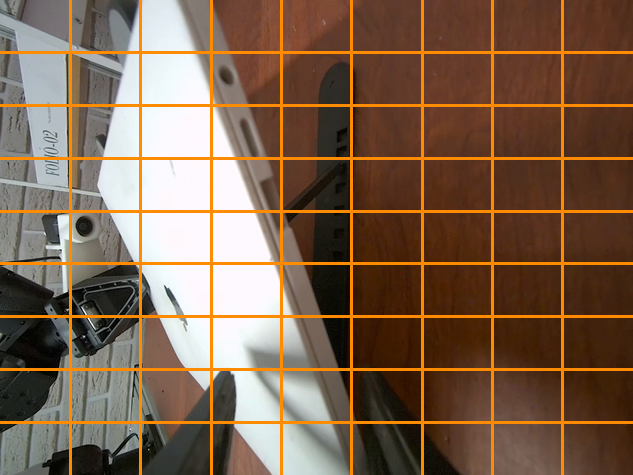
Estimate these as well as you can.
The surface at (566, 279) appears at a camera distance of 10 cm.
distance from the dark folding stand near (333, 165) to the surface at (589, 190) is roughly 12 cm
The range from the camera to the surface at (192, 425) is 6 cm.
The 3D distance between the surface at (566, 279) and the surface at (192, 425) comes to 12 cm.
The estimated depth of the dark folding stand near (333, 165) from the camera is 18 cm.
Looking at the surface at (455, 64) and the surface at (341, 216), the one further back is the surface at (341, 216).
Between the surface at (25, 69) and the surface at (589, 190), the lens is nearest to the surface at (589, 190).
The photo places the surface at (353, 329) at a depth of 17 cm.
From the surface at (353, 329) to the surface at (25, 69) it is 45 cm.
